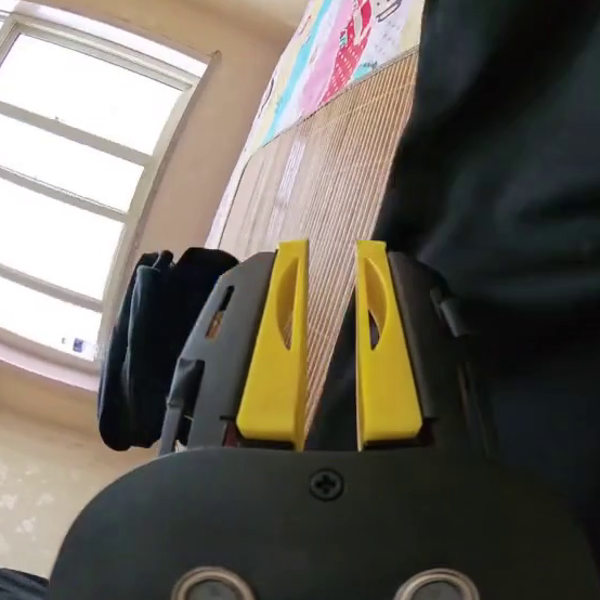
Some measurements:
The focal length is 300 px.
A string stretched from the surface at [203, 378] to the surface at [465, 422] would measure 0.06 m.
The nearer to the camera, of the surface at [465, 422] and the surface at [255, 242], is the surface at [465, 422].
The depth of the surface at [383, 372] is 0.07 m.
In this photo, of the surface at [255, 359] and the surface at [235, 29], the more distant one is the surface at [235, 29].
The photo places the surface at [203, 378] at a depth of 0.07 m.
